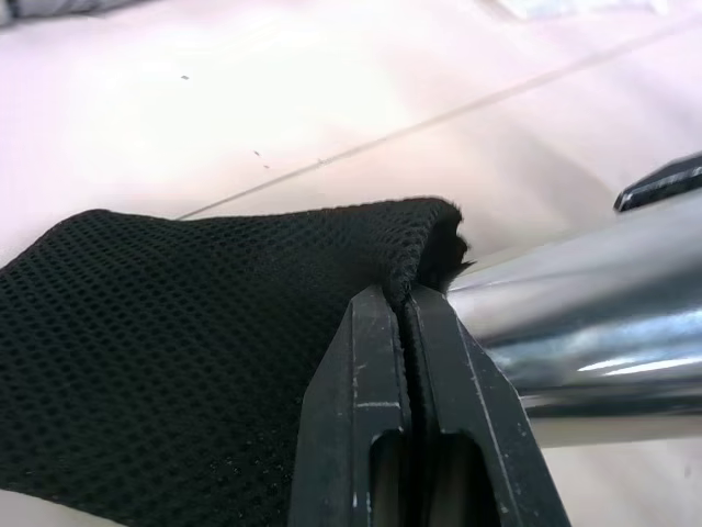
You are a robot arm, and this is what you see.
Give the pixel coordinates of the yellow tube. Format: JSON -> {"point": null}
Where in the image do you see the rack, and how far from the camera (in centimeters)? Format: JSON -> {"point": null, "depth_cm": null}
Locate the pouch with one point. Format: JSON -> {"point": [188, 331]}
